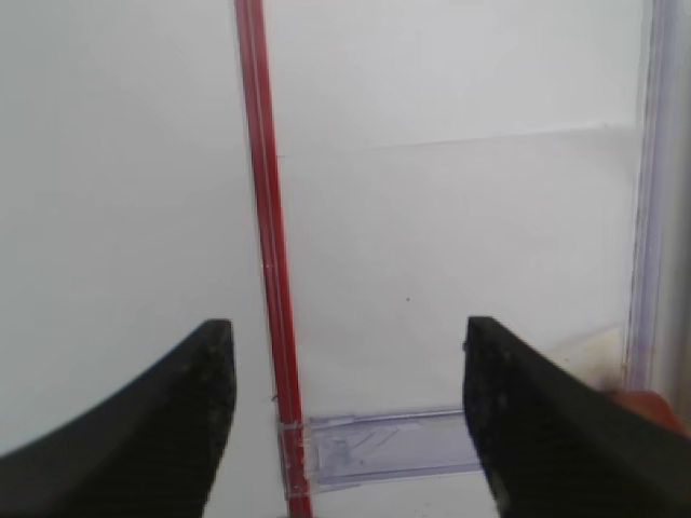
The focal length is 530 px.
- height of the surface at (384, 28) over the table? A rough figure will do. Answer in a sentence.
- Its height is 0 inches.
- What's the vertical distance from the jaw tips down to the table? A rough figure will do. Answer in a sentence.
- I'd estimate 4 inches.
